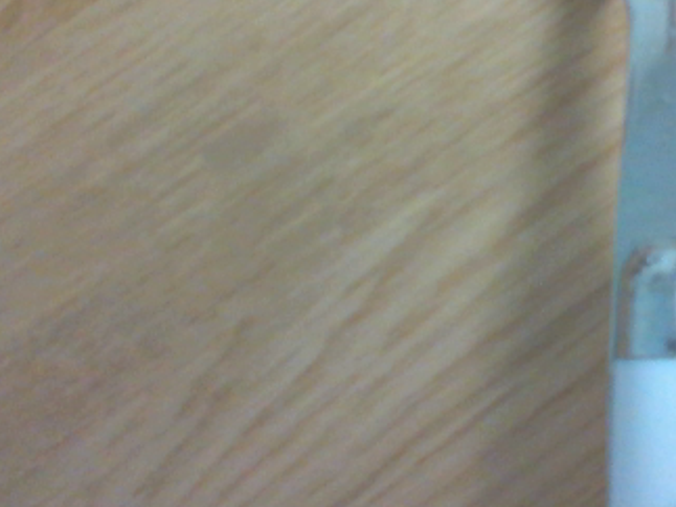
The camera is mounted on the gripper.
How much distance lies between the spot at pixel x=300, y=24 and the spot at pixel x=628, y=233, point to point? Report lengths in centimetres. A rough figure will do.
6 cm.

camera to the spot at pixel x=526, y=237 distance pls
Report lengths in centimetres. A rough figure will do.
16 cm.

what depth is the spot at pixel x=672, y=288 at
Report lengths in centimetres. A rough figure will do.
14 cm.

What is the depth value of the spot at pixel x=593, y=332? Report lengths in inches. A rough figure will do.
6 in.

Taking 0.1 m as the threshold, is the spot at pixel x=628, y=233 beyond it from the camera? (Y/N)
Y.

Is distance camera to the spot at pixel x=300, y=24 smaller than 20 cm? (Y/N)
Y.

